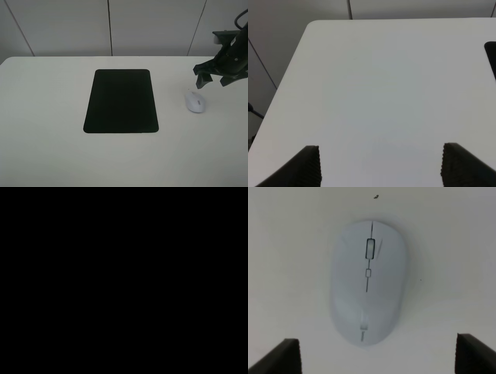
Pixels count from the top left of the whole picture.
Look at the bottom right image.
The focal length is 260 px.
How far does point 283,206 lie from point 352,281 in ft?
0.273

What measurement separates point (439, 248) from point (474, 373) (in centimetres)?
13.6

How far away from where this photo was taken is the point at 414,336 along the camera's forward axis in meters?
0.235

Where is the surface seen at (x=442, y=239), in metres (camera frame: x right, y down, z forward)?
(0.061, -0.035, 0.225)

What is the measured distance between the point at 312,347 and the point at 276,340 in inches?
1.24

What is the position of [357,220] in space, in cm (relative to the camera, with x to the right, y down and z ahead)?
(-1.3, -5.1, 22.2)

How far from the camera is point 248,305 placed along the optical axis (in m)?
0.226

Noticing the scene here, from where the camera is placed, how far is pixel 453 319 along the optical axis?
0.767ft

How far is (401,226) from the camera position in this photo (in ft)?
0.734

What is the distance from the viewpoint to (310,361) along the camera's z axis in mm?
234

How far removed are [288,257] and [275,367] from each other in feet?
0.453

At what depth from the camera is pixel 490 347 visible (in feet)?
0.331

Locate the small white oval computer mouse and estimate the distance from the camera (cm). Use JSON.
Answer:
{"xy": [368, 282], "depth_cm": 22.5}

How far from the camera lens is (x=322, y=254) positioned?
22.4 centimetres

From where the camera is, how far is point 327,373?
0.775ft
